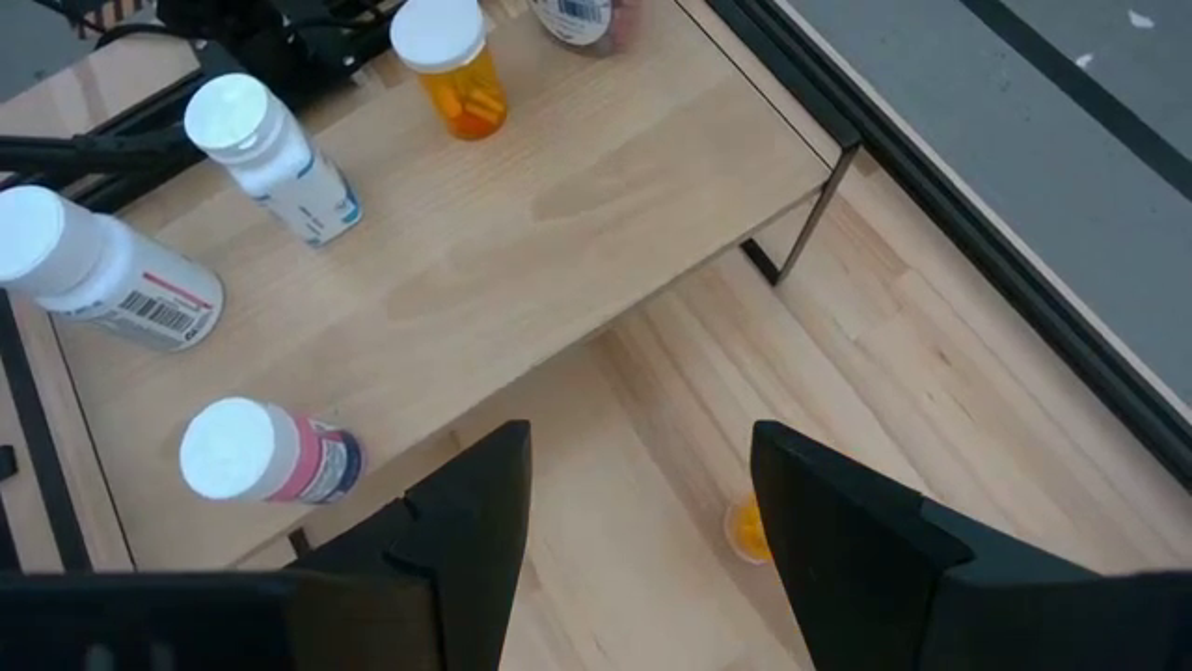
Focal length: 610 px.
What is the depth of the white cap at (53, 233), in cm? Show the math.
Actual size: about 4.4 cm
Opposite edges: (53, 192), (53, 295)
Size in the image = 295 - 192 = 103 px
Distance from the camera = focal length * actual size / size in the image = 610 * 4.4 / 103 = 26.1 cm
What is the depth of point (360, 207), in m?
0.337
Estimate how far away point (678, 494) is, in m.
0.419
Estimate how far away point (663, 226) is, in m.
0.320
